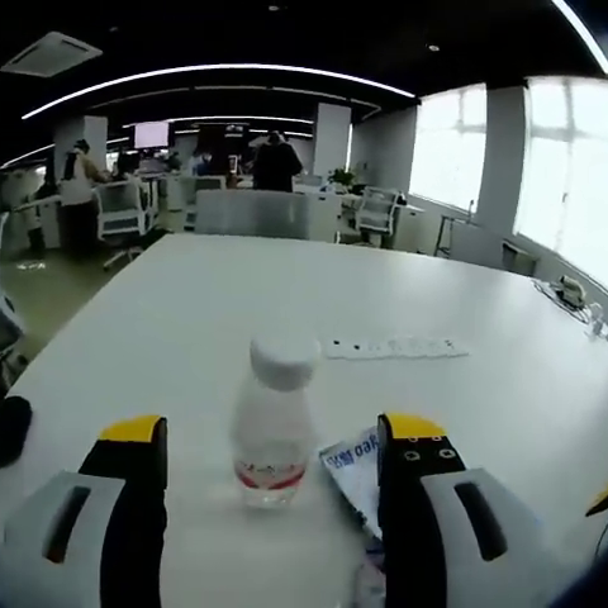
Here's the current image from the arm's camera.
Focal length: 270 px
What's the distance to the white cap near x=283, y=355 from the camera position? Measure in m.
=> Roughly 0.110 m.
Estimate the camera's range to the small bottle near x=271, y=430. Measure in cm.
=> Maybe 12.1 cm.
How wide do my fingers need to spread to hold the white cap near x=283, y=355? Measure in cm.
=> About 2.8 cm, judging by the image.
